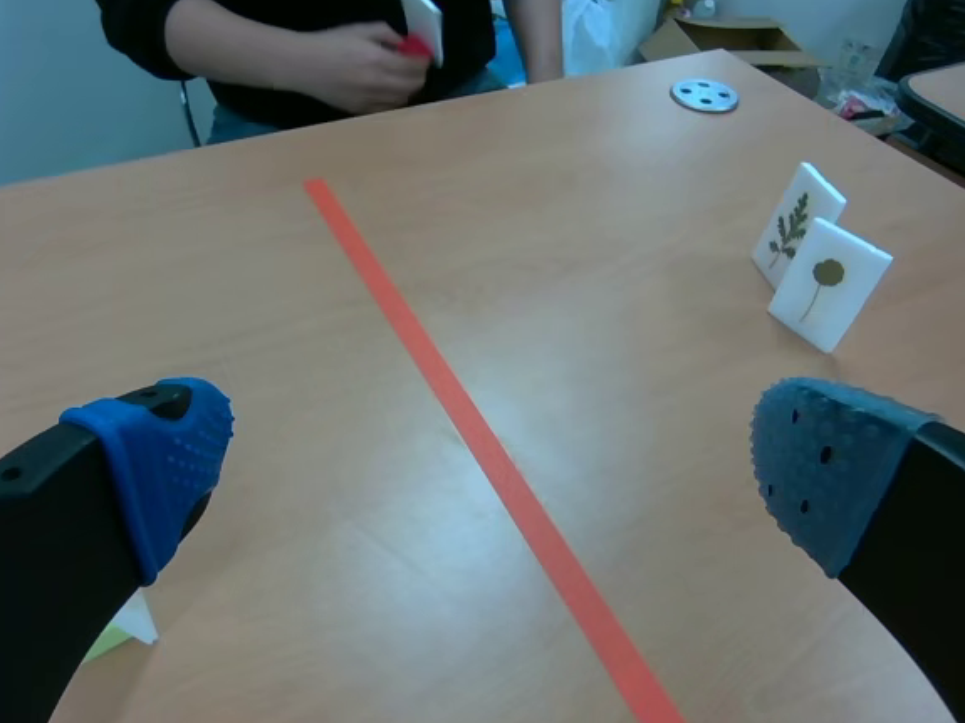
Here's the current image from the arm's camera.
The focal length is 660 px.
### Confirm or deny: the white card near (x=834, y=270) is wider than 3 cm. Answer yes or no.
yes

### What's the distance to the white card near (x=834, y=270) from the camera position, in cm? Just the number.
44

